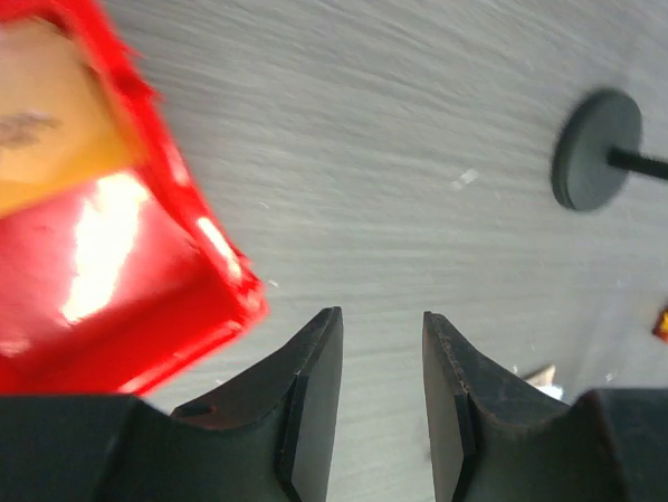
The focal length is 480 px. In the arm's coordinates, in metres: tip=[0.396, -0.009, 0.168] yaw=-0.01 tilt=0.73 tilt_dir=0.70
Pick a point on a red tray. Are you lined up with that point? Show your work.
Red tray: at (80, 294)
Spot straight below the gripper: (225, 195)
Offset right in the picture ≈ -0.079 m
Offset up in the picture ≈ -0.039 m
Picture right, in the arm's axes = (cos(yaw), sin(yaw)) = (cos(-0.01), sin(-0.01)) = (1.000, -0.010)
Picture up, in the arm's axes = (-sin(yaw), cos(yaw)) = (0.010, 1.000)
Move = offset right × picture right + offset up × picture up = -0.079 × (1.000, -0.010) + (-0.039) × (0.010, 1.000) = (-0.079, -0.038) m
New position = tip + move = (0.396, -0.009) + (-0.079, -0.038) = (0.317, -0.047) m
Distance to move = √((-0.079)² + (-0.038)²) = 0.088 m
Lined up (within 0.02 m)? 0.088 ≥ 0.02, so no
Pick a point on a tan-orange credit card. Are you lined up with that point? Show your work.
Tan-orange credit card: at (21, 131)
Spot straight below the gripper: (225, 195)
Offset right in the picture ≈ -0.081 m
Offset up in the picture ≈ 0.046 m
Picture right, in the arm's axes = (cos(yaw), sin(yaw)) = (cos(-0.01), sin(-0.01)) = (1.000, -0.010)
Picture up, in the arm's axes = (-sin(yaw), cos(yaw)) = (0.010, 1.000)
Move = offset right × picture right + offset up × picture up = -0.081 × (1.000, -0.010) + 0.046 × (0.010, 1.000) = (-0.081, 0.047) m
New position = tip + move = (0.396, -0.009) + (-0.081, 0.047) = (0.315, 0.038) m
Distance to move = √((-0.081)² + 0.047²) = 0.094 m
Lined up (within 0.02 m)? 0.094 ≥ 0.02, so no
